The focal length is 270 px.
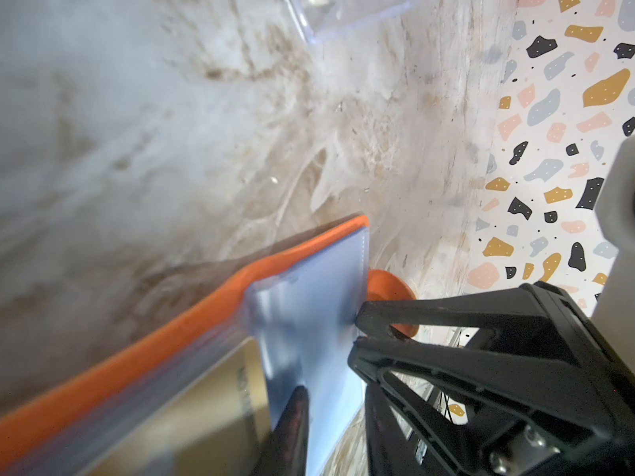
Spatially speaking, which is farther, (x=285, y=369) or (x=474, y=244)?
(x=474, y=244)

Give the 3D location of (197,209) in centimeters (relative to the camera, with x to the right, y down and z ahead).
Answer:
(-2.8, -0.6, 6.5)

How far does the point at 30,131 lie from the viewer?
44 mm

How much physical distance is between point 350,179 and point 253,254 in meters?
0.056

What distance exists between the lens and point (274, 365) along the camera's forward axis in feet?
0.287

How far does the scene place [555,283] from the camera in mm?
493

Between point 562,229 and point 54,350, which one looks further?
point 562,229

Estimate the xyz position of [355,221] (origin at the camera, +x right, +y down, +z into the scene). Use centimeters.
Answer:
(1.7, -0.7, 12.1)

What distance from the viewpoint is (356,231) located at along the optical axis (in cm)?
12.0

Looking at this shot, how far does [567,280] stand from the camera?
482 mm

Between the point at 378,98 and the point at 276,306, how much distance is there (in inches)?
3.82

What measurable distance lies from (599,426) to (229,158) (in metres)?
0.127

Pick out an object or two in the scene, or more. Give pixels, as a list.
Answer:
- raised clear sleeve page [310,314]

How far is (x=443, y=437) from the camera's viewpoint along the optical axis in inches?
4.05

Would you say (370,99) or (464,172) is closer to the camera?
(370,99)

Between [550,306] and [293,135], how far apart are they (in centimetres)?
13.1

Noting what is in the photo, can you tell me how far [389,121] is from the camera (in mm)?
136

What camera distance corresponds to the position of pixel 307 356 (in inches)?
4.01
